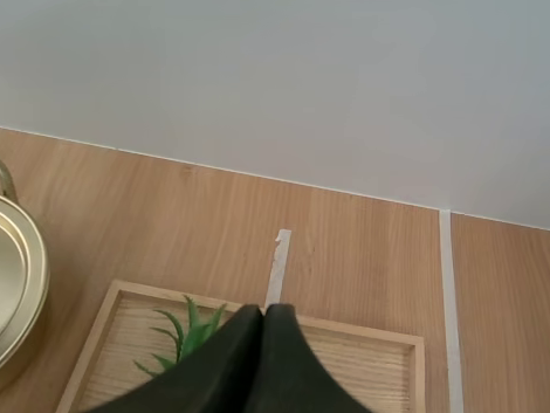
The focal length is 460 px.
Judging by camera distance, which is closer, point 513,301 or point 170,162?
point 513,301

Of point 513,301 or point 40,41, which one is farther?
point 513,301

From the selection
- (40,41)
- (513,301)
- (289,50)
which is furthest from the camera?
(513,301)

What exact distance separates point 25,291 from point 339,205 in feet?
0.935

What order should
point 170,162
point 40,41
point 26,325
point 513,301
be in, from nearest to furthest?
point 26,325 < point 40,41 < point 513,301 < point 170,162

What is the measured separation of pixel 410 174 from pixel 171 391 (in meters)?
0.400

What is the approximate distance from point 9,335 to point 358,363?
0.251 m

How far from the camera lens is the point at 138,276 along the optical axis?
1.351ft

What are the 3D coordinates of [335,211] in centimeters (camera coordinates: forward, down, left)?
(46.5, 0.5, -6.2)

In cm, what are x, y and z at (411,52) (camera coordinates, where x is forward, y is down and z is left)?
(31.8, -11.2, -9.8)

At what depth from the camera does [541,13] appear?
0.273 meters

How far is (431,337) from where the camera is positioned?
0.396 metres

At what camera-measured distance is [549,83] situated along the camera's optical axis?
12.47 inches

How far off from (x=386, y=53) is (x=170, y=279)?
0.263 metres

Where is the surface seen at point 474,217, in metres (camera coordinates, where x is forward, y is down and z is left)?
(0.474, 0.012, -0.216)

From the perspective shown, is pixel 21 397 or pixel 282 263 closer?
pixel 21 397

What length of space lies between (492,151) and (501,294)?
0.142 m

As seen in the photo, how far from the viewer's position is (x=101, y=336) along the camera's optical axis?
1.182ft

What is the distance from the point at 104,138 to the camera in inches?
18.81

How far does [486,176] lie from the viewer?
1.372 ft

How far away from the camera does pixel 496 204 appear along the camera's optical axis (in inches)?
17.78

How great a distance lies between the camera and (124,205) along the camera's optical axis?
45.2 cm

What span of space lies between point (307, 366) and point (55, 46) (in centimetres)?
38.6
